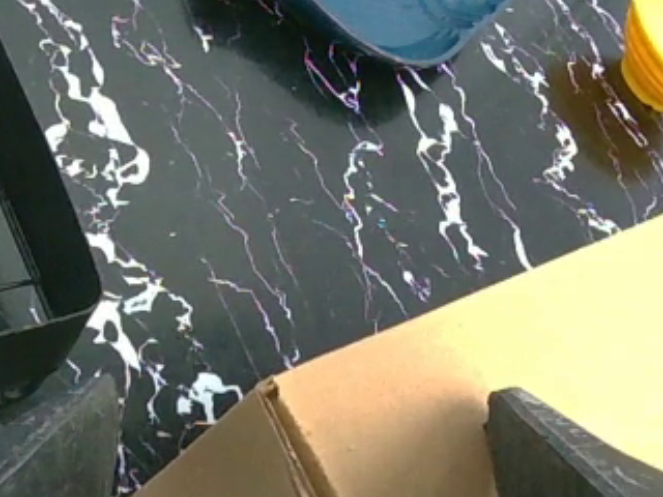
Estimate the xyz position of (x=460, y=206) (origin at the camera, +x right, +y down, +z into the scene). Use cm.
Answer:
(7.4, -2.4, 46.8)

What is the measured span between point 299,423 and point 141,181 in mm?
252

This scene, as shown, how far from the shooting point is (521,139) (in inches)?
20.94

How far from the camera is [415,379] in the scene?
148mm

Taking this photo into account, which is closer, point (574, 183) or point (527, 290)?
point (527, 290)

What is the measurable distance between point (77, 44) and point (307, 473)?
307mm

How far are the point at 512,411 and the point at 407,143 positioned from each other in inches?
13.74

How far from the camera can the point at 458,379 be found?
153mm

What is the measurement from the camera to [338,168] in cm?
43.2

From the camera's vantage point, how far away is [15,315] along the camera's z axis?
0.992 feet

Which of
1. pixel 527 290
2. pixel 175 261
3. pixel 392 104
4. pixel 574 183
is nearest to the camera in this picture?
pixel 527 290

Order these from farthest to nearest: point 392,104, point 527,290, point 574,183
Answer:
point 574,183
point 392,104
point 527,290

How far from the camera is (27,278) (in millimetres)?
312

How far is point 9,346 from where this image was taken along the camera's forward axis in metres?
0.23

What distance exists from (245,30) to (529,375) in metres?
0.33

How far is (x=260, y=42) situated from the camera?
44.9cm

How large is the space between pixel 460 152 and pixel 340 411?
0.38 metres

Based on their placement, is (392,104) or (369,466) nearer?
(369,466)

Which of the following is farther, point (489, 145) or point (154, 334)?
point (489, 145)

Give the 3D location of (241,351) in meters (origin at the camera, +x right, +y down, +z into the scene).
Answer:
(-0.039, 0.044, 0.346)

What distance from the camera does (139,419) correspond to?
0.31 meters

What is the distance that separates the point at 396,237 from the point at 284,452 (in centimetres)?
30.2

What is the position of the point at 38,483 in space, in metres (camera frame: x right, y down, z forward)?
(-0.039, 0.031, 0.104)
